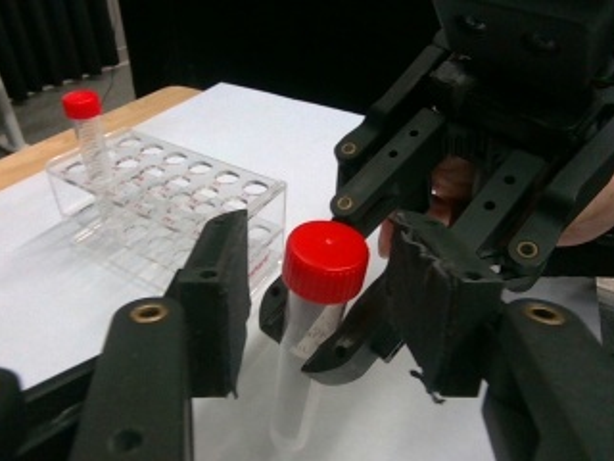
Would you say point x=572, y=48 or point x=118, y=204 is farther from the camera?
point x=118, y=204
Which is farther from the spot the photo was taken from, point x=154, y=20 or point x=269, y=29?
point x=154, y=20
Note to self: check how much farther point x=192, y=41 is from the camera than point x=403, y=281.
127.9 centimeters
